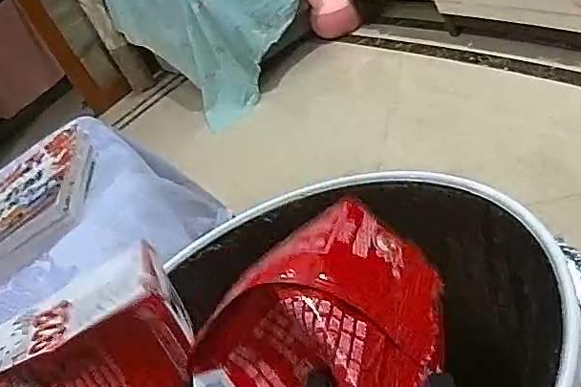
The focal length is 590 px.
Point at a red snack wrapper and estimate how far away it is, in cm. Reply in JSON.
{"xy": [341, 298], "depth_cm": 12.0}
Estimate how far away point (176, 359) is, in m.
0.143
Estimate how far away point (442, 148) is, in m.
1.219
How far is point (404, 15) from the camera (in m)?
1.804
